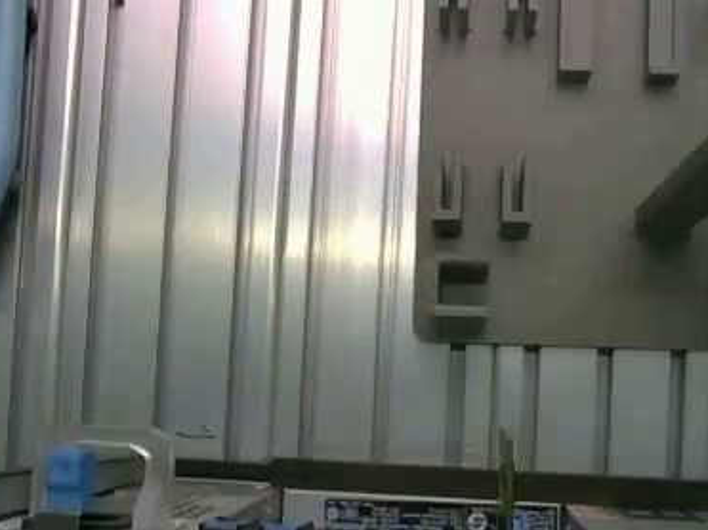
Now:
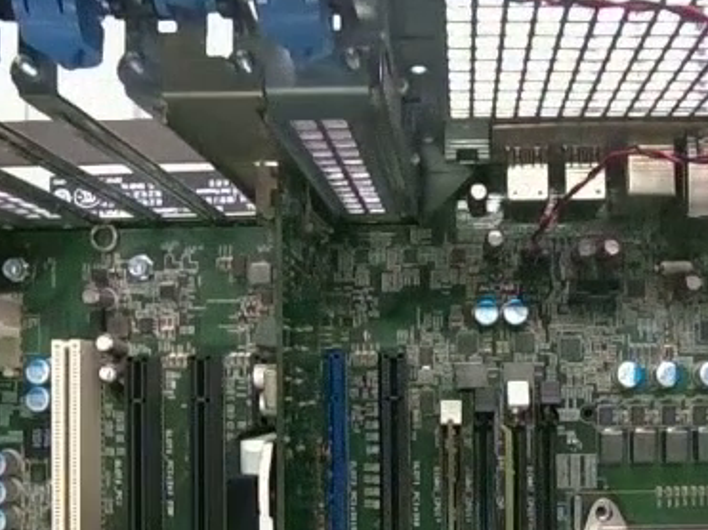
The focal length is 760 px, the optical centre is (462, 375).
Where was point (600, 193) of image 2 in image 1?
out of view
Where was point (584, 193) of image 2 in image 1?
out of view
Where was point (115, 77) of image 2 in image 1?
out of view
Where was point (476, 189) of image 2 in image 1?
out of view
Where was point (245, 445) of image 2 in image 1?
out of view
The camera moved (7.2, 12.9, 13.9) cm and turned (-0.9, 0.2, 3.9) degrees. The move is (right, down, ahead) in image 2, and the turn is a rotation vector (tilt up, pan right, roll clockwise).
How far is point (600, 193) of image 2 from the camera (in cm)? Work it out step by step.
Match in image 1: out of view, so can't triangulate
Estimated depth: about 23.4 cm
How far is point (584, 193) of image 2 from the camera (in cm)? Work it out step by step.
Match in image 1: out of view, so can't triangulate
Estimated depth: about 23.4 cm
